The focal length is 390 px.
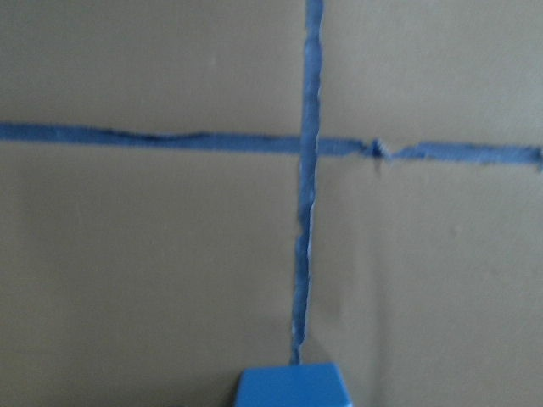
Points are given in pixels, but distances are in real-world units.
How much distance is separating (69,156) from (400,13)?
0.20 meters

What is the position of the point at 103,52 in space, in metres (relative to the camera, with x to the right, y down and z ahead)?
(-0.092, -0.082, 0.213)

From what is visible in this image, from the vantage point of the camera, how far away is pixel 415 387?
8.21 inches

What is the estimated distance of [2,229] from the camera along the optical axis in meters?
0.21

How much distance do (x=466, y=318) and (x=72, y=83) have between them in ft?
0.81

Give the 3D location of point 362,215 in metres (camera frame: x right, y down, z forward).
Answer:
(0.048, 0.007, 0.211)

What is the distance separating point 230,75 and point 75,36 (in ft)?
0.28

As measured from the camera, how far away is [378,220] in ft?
0.69

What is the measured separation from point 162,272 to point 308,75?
132 millimetres

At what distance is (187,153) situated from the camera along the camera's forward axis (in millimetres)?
211

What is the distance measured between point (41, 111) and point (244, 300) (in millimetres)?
150

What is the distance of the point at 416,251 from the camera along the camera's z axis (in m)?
0.21

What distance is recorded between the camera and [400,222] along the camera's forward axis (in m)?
0.21

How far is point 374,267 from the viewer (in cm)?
21.0

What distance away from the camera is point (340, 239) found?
0.691 ft

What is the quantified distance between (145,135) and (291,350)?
0.14 meters

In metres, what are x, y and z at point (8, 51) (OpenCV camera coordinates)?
(-0.144, -0.082, 0.212)

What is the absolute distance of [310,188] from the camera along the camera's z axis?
0.21 meters
